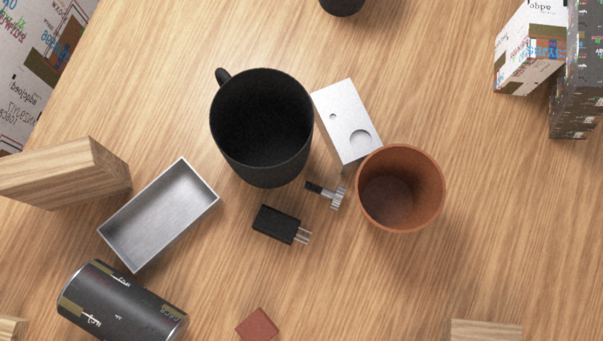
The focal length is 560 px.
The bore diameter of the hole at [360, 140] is 2.5 cm.
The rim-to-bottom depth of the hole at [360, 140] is 0.7 cm.
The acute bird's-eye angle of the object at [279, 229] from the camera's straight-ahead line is 68 deg.
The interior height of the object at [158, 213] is 3.0 cm.
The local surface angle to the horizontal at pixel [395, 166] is 81 deg.
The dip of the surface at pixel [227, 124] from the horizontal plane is 88 deg.
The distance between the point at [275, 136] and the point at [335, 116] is 8.0 cm.
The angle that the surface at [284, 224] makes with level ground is 0 deg.
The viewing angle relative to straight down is 12 deg.
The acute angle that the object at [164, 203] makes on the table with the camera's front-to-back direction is 46 deg.
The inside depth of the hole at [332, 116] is 0.5 cm.
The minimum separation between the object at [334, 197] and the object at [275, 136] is 1.1 cm.
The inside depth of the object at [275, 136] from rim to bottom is 12.4 cm.
